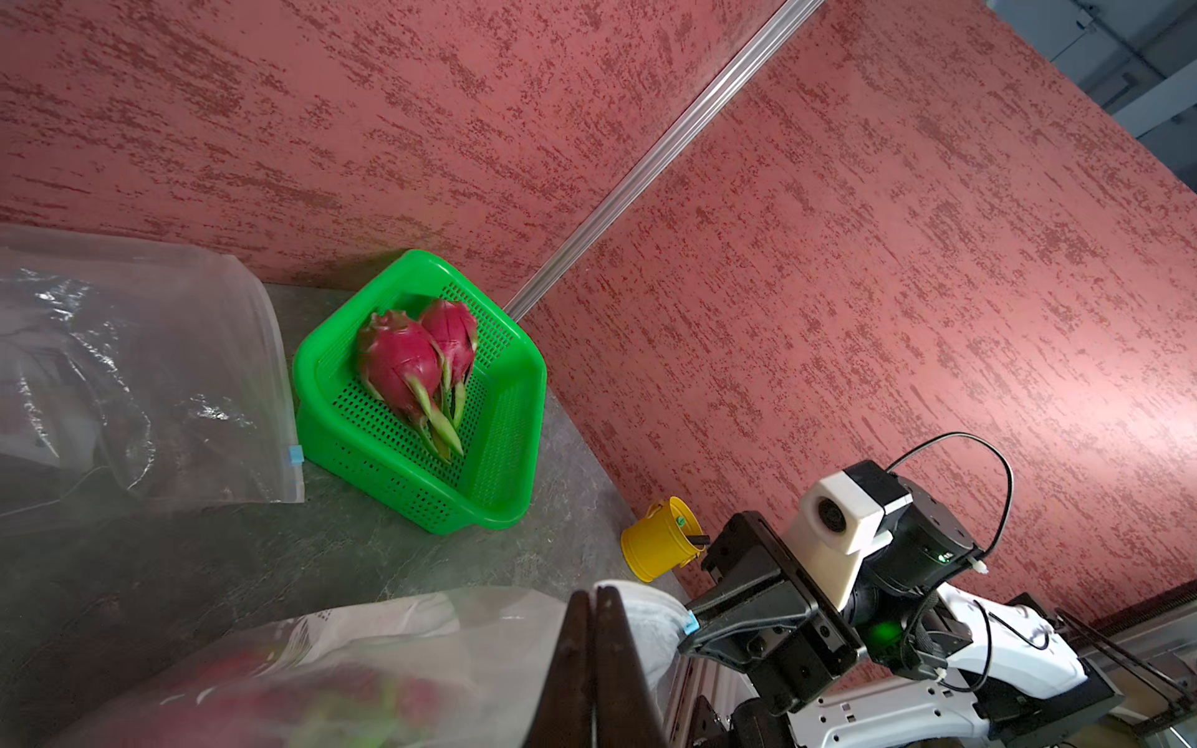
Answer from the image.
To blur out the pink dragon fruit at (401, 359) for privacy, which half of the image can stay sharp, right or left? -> right
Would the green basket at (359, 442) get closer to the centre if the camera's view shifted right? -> no
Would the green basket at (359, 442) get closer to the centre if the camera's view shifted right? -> no
